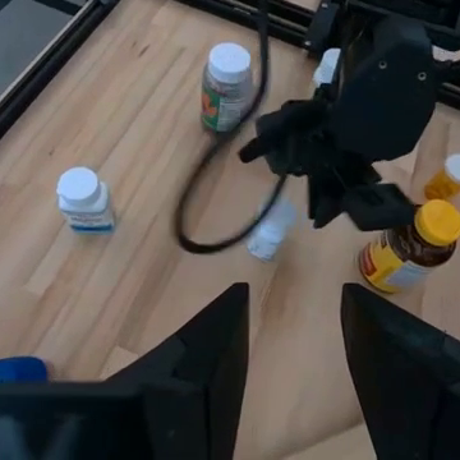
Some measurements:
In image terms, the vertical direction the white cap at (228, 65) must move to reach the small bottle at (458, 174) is down.
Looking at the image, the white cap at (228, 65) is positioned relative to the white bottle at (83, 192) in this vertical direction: up.
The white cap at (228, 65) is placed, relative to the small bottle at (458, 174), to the left in this shot.
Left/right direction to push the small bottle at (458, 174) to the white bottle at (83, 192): left.
